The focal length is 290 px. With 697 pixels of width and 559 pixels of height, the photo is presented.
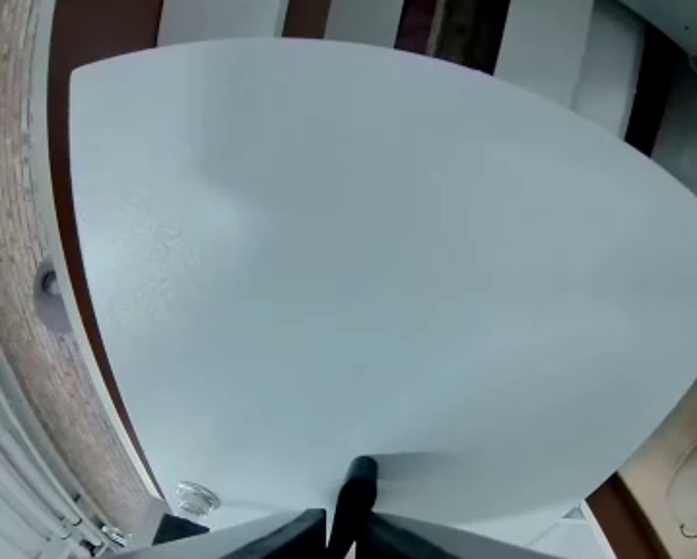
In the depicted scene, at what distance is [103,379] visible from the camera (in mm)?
144

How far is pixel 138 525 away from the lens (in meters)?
1.008

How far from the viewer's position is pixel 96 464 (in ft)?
4.231

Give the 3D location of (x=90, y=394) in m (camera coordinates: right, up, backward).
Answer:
(-1.244, -0.468, -1.050)

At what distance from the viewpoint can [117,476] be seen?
4.252 ft

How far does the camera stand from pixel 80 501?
1432mm

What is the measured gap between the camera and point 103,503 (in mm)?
1532

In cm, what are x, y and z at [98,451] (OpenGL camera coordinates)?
(-153.5, -92.6, -122.5)

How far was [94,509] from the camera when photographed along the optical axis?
1.557 m

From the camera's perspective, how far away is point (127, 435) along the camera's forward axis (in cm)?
16.7

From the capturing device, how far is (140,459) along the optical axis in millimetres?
176
